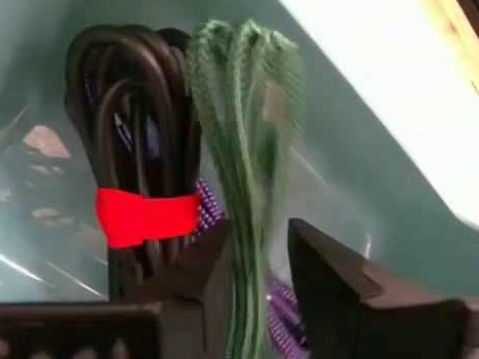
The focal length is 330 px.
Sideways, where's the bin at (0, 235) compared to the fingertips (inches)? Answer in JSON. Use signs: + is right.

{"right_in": -4.0}

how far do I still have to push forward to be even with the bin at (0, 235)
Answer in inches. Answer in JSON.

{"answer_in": 0.6}

